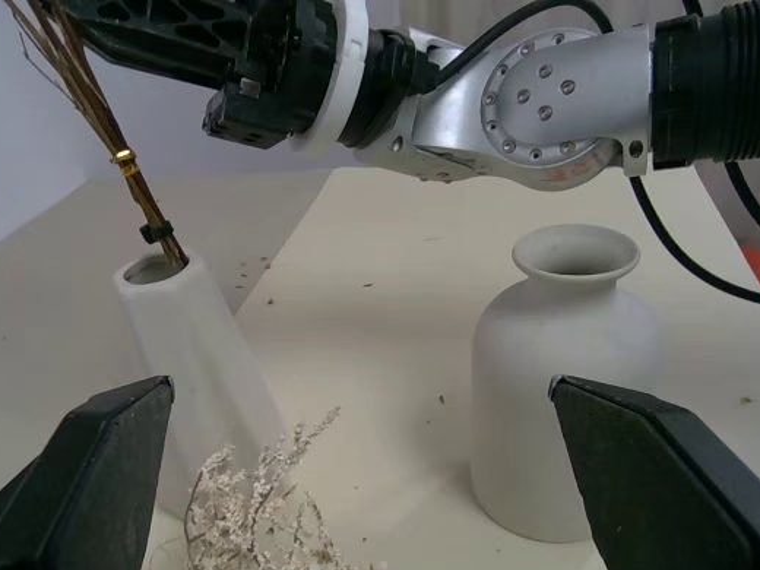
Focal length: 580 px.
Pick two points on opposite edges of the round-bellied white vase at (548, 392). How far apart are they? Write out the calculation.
True size ≈ 14.4 cm
Endpoints: (495, 521), (616, 232)
Size in the image = √((616 − 495)² + (521 − 232)²) = 313 px
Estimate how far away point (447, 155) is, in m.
0.25
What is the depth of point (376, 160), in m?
0.27
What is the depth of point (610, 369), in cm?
22.0
